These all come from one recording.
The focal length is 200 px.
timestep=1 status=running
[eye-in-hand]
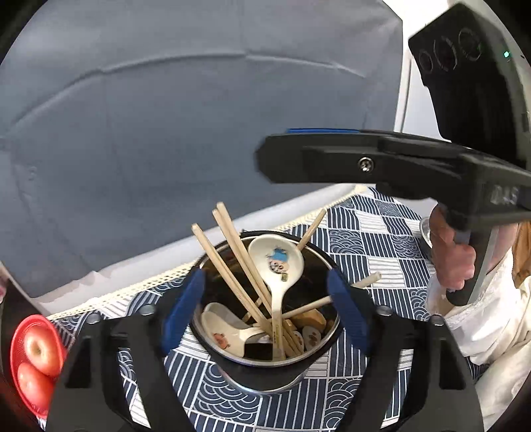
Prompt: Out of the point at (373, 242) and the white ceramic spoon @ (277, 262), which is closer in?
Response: The white ceramic spoon @ (277, 262).

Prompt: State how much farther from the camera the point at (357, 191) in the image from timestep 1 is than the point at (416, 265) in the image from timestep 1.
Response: 20.5cm.

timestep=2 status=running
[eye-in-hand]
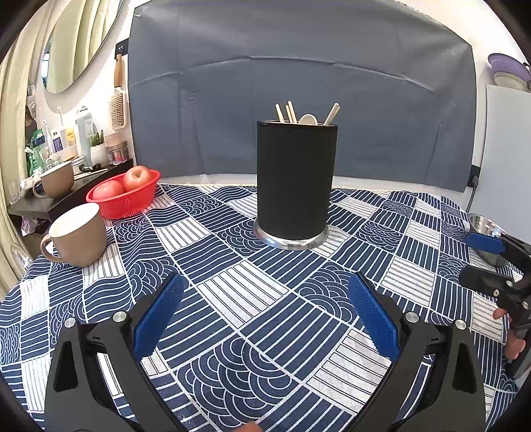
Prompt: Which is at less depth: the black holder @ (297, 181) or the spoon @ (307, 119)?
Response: The black holder.

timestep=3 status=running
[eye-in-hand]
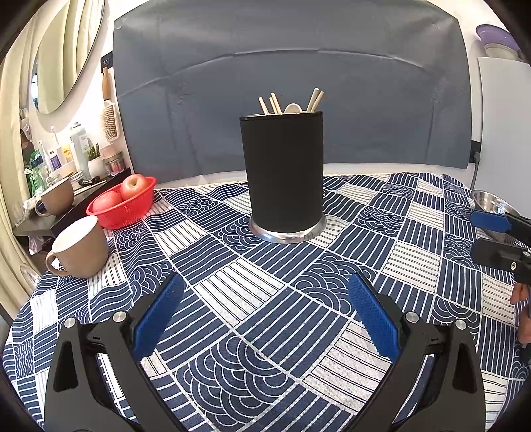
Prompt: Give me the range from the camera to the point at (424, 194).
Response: 34.4cm.

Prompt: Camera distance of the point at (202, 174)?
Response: 54.5cm.

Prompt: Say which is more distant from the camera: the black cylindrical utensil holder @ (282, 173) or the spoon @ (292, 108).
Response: The spoon.

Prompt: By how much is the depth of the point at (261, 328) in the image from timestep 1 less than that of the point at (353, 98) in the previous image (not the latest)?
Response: 28.0cm.

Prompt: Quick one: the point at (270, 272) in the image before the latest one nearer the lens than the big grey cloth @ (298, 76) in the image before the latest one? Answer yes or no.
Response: Yes.

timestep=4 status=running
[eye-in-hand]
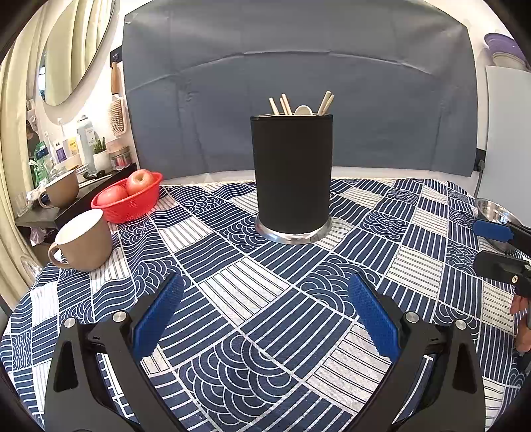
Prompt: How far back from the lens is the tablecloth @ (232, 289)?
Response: 20.7cm.

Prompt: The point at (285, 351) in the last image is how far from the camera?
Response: 14.2cm.

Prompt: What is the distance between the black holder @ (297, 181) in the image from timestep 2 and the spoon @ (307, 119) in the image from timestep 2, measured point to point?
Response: 11.4cm.

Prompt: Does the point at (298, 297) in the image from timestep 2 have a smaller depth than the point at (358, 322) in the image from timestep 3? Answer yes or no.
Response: No.

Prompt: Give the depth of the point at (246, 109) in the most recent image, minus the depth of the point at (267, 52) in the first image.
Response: 20.3cm.

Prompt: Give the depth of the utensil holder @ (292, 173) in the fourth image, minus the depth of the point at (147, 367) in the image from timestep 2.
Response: 11.2cm.

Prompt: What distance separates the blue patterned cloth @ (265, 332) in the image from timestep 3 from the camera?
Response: 15.9cm.

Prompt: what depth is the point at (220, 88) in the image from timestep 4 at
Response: 42.8cm.

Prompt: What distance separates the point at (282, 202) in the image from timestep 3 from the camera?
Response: 24.8cm.

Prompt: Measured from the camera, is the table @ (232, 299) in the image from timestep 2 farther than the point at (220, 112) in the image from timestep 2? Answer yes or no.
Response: No.

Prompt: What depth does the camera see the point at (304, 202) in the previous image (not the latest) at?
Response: 25.1cm.

